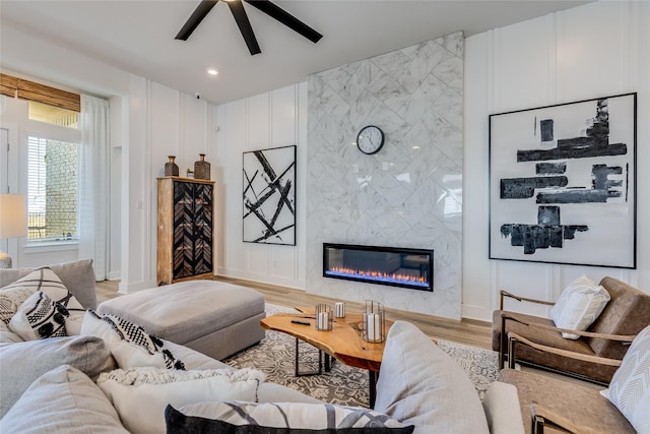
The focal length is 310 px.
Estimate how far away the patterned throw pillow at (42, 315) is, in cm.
119.0
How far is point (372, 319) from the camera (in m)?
1.865
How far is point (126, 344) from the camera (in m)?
1.016
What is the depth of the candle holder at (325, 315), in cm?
203.5
